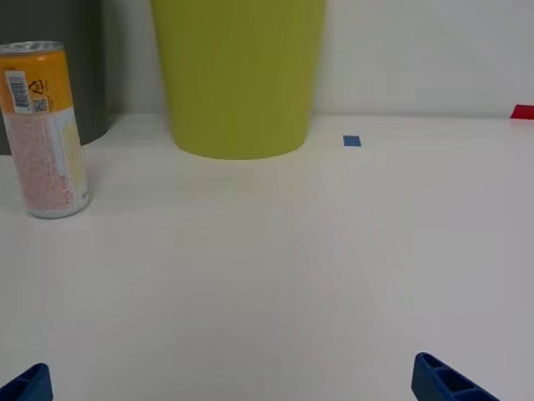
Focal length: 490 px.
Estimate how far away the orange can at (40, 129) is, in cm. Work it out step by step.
Real size ≈ 5.1 cm
Edges: (8, 135), (76, 123)
Size in the image = sqrt((76 - 8)^2 + (135 - 123)^2) = 69 px
Distance from the camera = focal length * real size / size in the image = 490 * 5.1 / 69 = 36.2 cm
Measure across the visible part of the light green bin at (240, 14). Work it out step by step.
Real size ≈ 16.6 cm
Edges: (156, 30), (321, 30)
Size in the image = 321 - 156 = 165 px
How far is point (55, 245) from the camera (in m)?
0.371
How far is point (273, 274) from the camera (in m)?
0.337
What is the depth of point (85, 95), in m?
0.549
